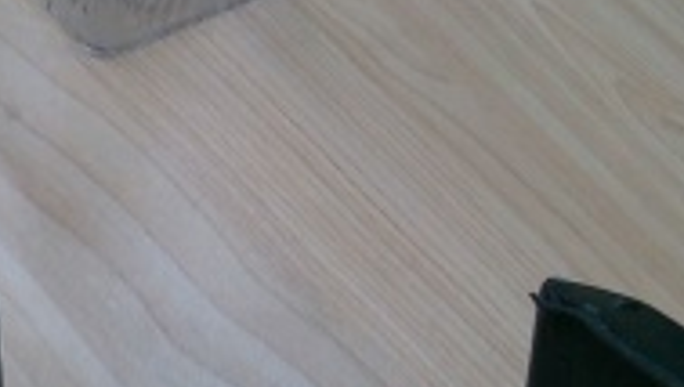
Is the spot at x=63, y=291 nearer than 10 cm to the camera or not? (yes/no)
no
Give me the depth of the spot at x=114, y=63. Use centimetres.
Looks like 21 cm.
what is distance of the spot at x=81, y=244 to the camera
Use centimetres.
It's 17 cm away.
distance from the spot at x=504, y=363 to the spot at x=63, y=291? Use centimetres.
They're about 11 cm apart.
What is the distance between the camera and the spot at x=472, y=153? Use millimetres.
Approximately 242 mm.
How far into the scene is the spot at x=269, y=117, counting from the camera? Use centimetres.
I'd estimate 22 cm.
